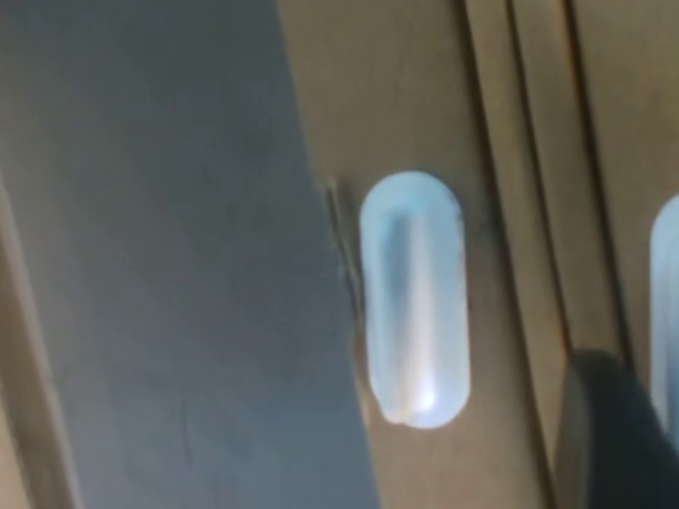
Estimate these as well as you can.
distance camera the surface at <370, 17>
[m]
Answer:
Around 0.13 metres.
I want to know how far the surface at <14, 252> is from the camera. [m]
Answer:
Estimated at 0.17 metres.
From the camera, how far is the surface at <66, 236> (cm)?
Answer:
Somewhere near 17 centimetres.
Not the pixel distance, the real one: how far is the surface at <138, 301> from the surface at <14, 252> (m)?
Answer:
That's roughly 0.03 metres.
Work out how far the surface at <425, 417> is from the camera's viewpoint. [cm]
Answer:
13 centimetres.
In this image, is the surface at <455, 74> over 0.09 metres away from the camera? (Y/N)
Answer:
Y
